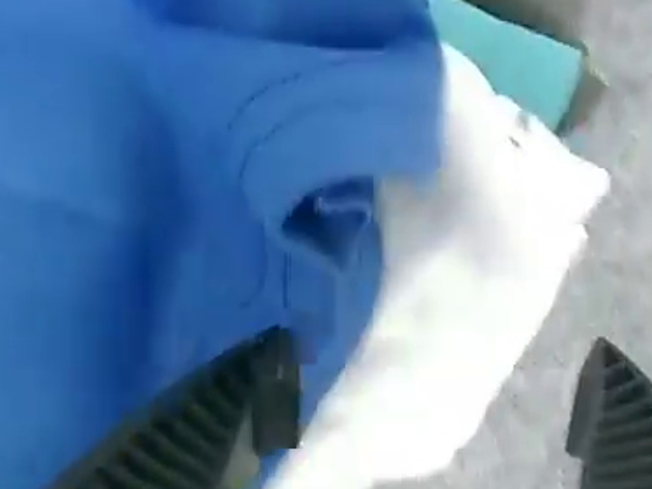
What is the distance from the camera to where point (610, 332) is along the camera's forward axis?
0.780 feet

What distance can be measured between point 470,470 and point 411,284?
0.12 m

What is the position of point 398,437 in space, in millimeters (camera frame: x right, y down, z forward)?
(14, 37, 151)

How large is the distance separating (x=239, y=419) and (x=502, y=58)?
0.09 m

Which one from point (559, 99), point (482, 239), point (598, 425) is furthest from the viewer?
point (559, 99)

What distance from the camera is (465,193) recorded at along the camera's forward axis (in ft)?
0.45

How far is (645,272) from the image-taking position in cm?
23.5

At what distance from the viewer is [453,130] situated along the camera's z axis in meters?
0.13

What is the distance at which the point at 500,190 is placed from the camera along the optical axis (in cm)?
13.5

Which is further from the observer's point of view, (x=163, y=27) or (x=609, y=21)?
(x=609, y=21)

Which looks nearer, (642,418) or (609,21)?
(642,418)

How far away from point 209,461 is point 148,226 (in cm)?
6.0

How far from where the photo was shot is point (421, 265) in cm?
14.0

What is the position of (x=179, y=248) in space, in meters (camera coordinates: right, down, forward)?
(-0.027, 0.001, 0.148)

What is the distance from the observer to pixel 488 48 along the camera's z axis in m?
0.15

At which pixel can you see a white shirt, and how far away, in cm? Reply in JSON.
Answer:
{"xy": [468, 260], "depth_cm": 14.0}

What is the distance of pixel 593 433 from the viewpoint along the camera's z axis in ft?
0.34

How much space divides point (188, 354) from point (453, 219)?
5.6cm

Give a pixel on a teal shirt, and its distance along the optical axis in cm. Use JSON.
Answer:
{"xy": [512, 67], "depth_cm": 15.5}
